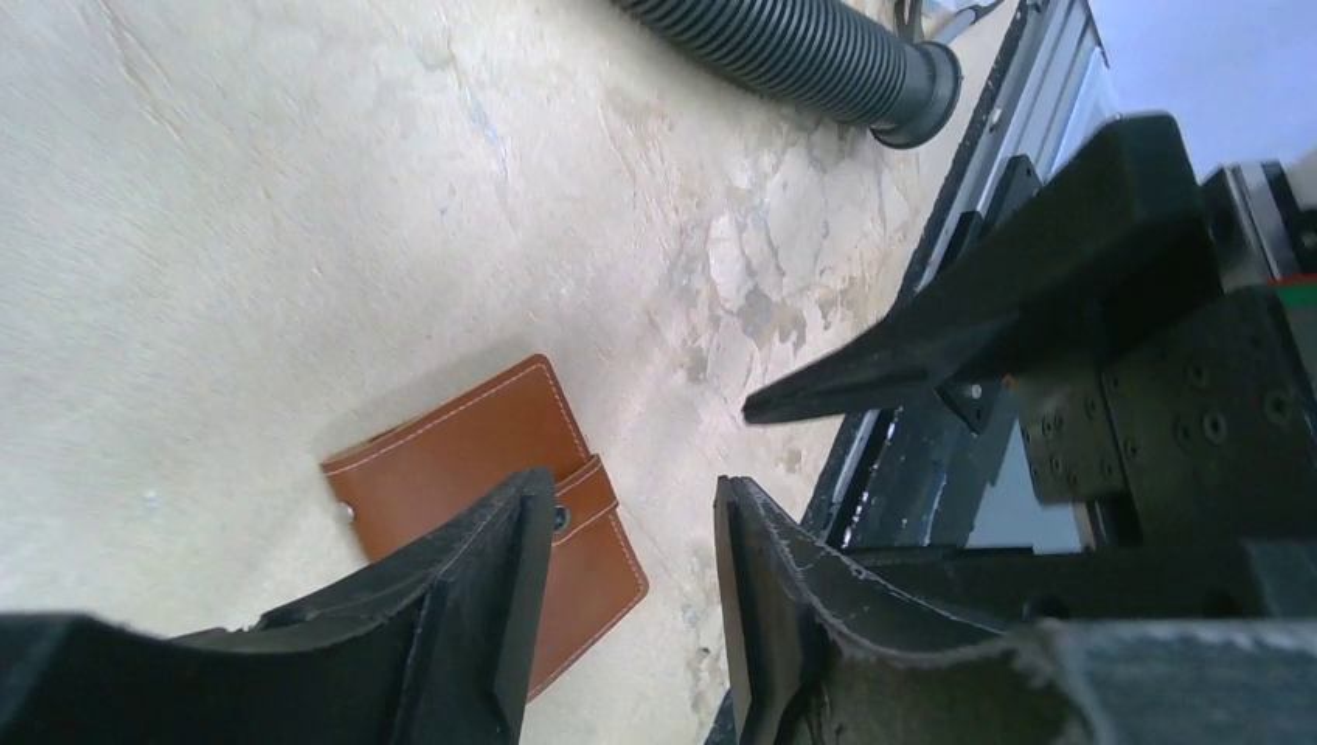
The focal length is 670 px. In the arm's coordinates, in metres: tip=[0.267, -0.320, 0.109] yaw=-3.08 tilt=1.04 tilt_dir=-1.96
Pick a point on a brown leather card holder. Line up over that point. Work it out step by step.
Brown leather card holder: at (427, 466)
Spot straight below the gripper: (482, 461)
Offset right in the picture ≈ -0.018 m
Offset up in the picture ≈ -0.001 m
Picture right, in the arm's axes = (cos(yaw), sin(yaw)) = (cos(-3.08), sin(-3.08)) = (-0.998, -0.062)
Picture up, in the arm's axes = (-sin(yaw), cos(yaw)) = (0.062, -0.998)
Move = offset right × picture right + offset up × picture up = -0.018 × (-0.998, -0.062) + (-0.001) × (0.062, -0.998) = (0.018, 0.002) m
New position = tip + move = (0.267, -0.320) + (0.018, 0.002) = (0.285, -0.318) m
Length of the move = √(0.018² + 0.002²) = 0.018 m
Lined up before moving (within 0.02 m)? 0.018 < 0.02, so yes
